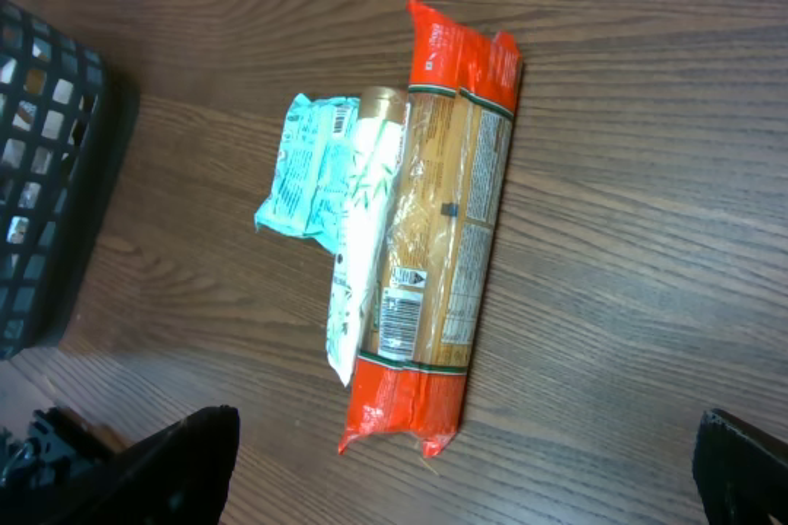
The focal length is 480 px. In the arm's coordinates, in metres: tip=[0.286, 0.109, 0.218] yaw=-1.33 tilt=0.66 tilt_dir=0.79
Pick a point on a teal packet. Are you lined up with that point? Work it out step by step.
Teal packet: pixel (299, 210)
Where the gripper would land if lowered vertically: (597, 355)
Offset right in the image ≈ -0.224 m
Offset up in the image ≈ 0.107 m
Image right, in the arm's axes = (cos(yaw), sin(yaw)) = (cos(-1.33), sin(-1.33)) = (0.238, -0.971)
Image up, in the arm's axes = (-sin(yaw), cos(yaw)) = (0.971, 0.238)
Move = offset right × image right + offset up × image up = -0.224 × (0.238, -0.971) + 0.107 × (0.971, 0.238) = (0.051, 0.243) m
Goal = tip + move = (0.286, 0.109) + (0.051, 0.243) = (0.337, 0.352) m
Length of the move = √(0.051² + 0.243²) = 0.248 m
Lined up (within 0.02 m)? 0.248 ≥ 0.02, so no
